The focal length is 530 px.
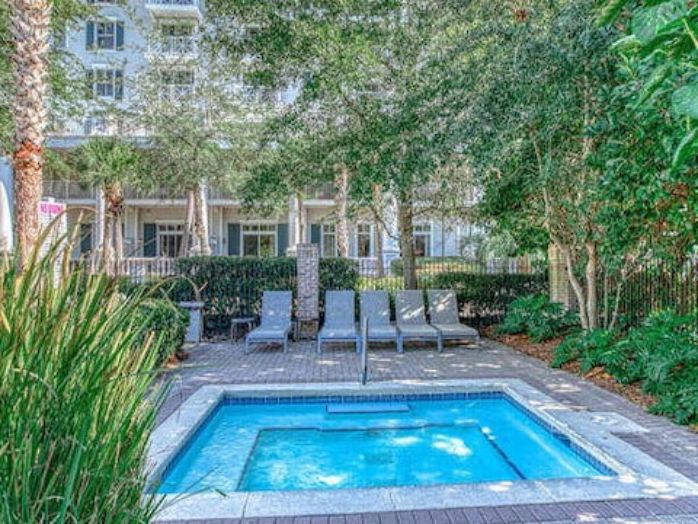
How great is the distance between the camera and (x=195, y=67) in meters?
18.6

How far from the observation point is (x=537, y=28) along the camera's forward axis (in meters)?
7.22

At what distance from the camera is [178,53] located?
19252 millimetres

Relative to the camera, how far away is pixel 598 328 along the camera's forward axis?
852 centimetres

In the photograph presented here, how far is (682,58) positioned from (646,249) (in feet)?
24.3

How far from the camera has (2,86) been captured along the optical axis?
1187cm

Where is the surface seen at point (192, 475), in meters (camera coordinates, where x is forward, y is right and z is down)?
(4.94, -1.42, 1.94)

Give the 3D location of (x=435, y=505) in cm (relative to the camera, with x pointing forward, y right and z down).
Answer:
(353, 58, 162)

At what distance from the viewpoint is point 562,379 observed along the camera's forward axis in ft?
24.1

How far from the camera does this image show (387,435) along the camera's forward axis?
597 centimetres

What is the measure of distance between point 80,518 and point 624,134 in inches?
269

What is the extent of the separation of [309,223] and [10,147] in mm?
17174

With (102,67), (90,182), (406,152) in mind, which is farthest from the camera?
(102,67)

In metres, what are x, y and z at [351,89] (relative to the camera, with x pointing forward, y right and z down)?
(10.91, 0.05, -3.51)

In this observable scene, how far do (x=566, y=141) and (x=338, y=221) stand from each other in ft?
37.5

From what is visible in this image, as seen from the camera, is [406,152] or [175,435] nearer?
[175,435]

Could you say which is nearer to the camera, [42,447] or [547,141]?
[42,447]

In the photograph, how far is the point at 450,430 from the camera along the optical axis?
616 cm

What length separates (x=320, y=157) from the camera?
12.0m

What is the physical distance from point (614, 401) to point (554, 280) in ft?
17.5

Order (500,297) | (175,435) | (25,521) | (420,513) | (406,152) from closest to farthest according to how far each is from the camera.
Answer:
(25,521), (420,513), (175,435), (406,152), (500,297)

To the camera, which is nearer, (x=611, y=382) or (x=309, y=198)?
(x=611, y=382)

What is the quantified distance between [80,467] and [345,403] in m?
5.30
